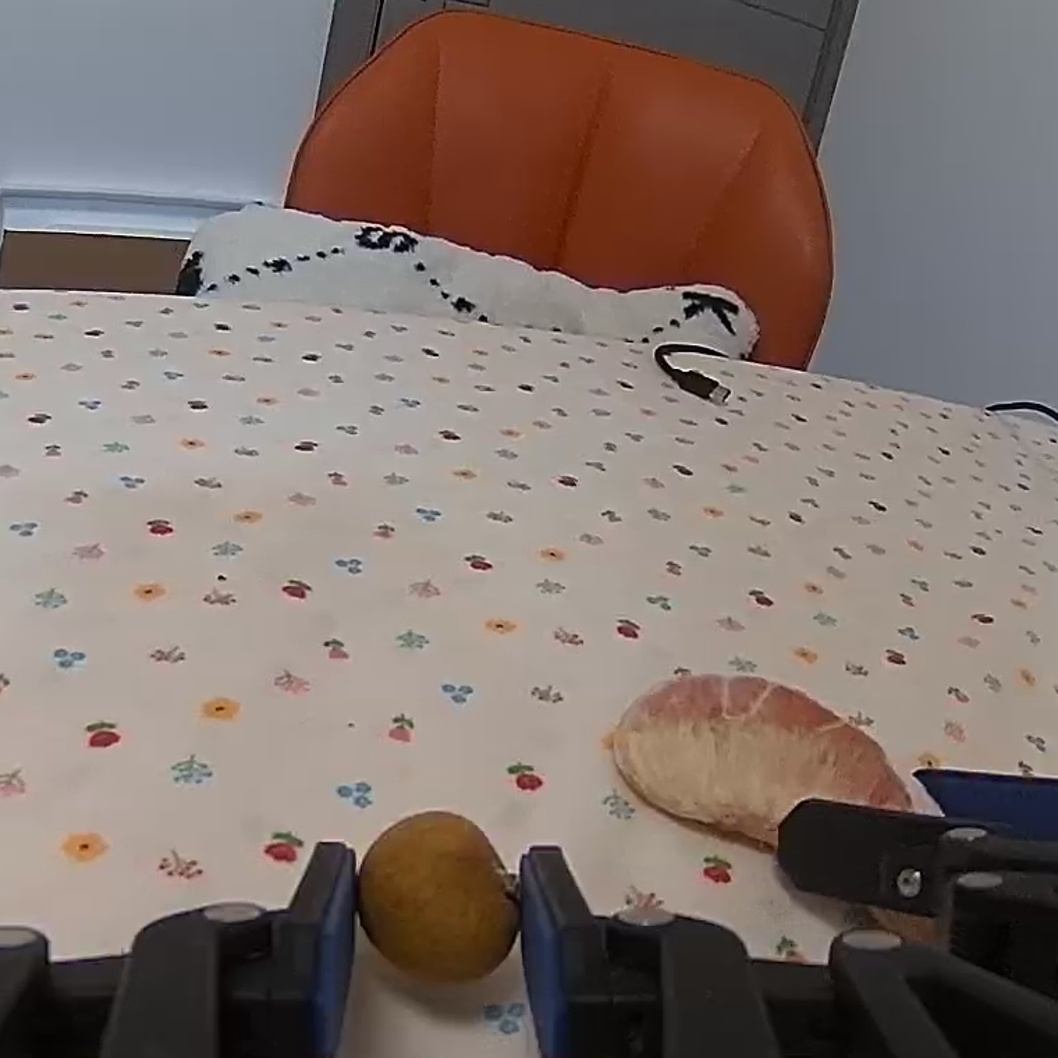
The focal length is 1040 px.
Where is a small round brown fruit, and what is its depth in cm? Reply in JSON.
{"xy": [436, 891], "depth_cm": 14.6}
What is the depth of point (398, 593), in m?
0.274
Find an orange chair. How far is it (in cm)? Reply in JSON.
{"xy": [568, 167], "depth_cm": 88.3}
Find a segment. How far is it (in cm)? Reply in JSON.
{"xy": [749, 760], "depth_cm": 21.6}
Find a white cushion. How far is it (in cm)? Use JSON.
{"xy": [455, 273], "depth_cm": 81.2}
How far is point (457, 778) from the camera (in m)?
0.218
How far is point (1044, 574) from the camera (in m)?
0.378
